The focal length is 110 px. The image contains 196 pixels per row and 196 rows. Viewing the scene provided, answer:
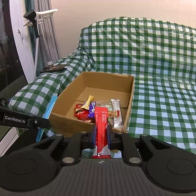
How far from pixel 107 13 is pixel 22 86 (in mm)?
1246

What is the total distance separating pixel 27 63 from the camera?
3.491 feet

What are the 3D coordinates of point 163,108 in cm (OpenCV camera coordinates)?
(33.6, 5.5, 51.2)

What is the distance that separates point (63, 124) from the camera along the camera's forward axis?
37.7cm

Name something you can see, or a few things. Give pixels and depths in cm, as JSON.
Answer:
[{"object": "red stick packet", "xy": [101, 129], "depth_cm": 13.8}]

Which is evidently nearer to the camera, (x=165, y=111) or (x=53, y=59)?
(x=165, y=111)

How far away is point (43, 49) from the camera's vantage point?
0.897 metres

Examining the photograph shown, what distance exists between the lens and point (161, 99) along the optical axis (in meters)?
0.567

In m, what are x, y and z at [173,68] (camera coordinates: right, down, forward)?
(0.547, -0.220, 0.672)

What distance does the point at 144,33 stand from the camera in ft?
2.155

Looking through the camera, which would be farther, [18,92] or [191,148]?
[18,92]

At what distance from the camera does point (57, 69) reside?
1.979 feet

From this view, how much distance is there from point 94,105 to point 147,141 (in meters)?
0.443

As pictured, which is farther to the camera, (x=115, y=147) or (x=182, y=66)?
(x=182, y=66)

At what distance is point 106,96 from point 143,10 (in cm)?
78.2

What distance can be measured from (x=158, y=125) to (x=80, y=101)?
0.400 meters

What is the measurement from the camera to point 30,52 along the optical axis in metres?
1.010

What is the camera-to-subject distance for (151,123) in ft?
1.487
